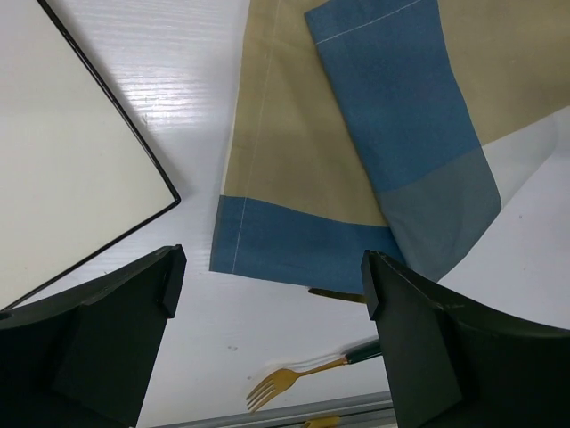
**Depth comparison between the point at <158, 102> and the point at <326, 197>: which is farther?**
The point at <326, 197>.

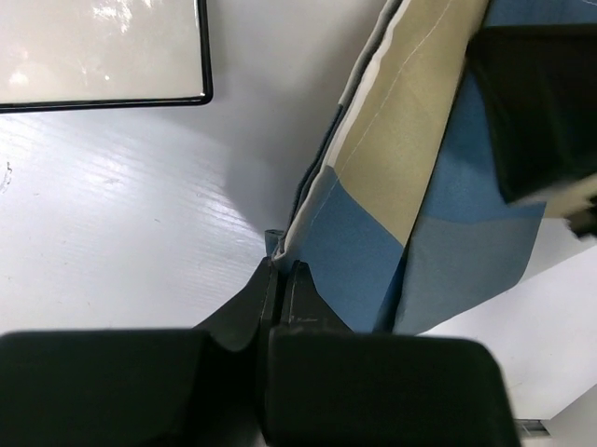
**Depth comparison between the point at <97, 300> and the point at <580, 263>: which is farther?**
The point at <580, 263>.

